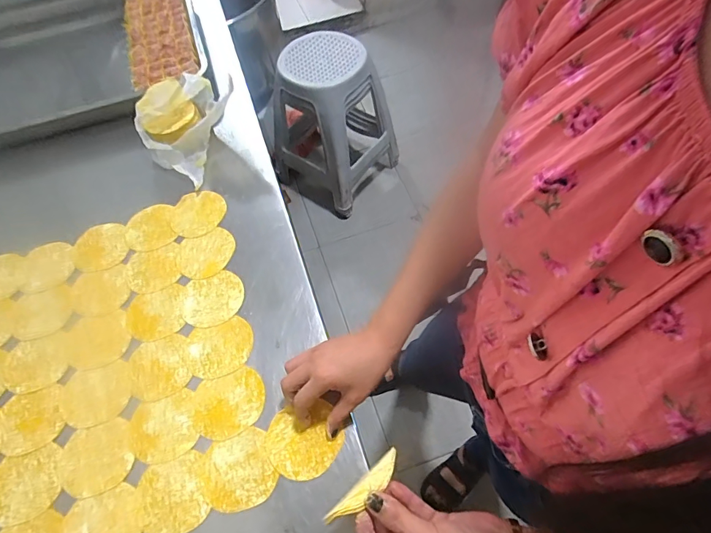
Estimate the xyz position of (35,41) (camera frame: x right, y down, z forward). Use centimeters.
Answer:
(-66.4, -46.6, 87.2)

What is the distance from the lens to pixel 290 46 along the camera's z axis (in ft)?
4.192

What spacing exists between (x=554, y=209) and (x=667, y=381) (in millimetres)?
87

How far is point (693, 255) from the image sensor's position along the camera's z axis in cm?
16.1

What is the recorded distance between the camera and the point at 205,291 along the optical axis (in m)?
0.564

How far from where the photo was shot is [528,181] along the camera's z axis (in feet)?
0.703

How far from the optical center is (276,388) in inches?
19.36

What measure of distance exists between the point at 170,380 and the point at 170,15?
741 millimetres

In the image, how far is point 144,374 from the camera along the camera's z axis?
1.674 feet

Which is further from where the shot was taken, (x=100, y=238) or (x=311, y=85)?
(x=311, y=85)

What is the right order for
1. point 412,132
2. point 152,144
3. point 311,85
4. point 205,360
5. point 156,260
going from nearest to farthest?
point 205,360 < point 156,260 < point 152,144 < point 311,85 < point 412,132

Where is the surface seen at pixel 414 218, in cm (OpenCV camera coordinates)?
(21.2, -17.4, 152.2)

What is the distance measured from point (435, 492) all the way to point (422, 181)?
1064 mm

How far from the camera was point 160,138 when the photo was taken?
66.0 centimetres

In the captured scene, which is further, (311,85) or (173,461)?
(311,85)

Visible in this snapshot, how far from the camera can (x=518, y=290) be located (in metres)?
0.248

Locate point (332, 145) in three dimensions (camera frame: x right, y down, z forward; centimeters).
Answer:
(-7.5, -39.2, 136.2)

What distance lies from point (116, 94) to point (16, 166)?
1.156 feet

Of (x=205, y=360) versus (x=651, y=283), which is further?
(x=205, y=360)

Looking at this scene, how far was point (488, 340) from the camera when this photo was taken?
0.346 metres

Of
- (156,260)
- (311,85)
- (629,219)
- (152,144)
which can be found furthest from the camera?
(311,85)

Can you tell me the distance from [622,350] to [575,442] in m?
0.081

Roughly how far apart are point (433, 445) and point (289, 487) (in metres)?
0.838
